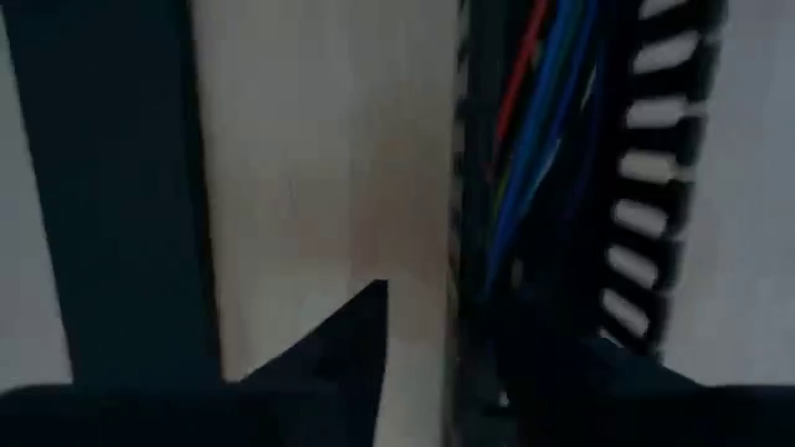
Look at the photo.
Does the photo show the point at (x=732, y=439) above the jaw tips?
no

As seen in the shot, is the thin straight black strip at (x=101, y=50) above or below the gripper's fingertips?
above

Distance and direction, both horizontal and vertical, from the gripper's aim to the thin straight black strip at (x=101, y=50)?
102 mm left, 63 mm up

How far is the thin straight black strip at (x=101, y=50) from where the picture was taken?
approximately 122 mm

